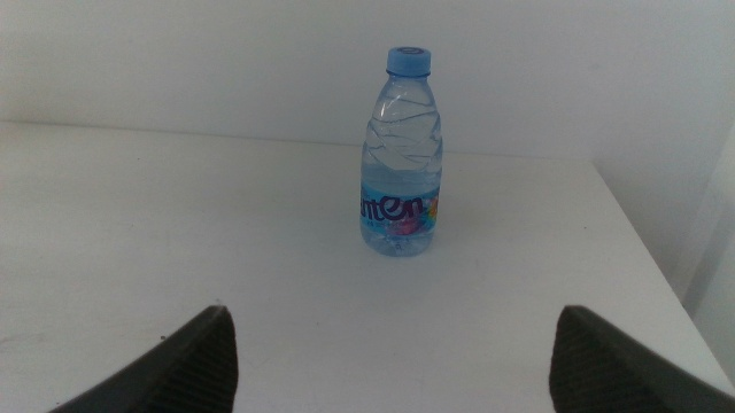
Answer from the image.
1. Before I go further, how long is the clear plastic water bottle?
166 millimetres
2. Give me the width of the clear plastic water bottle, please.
60 millimetres
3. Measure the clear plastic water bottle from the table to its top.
162 millimetres
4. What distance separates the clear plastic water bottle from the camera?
398 millimetres
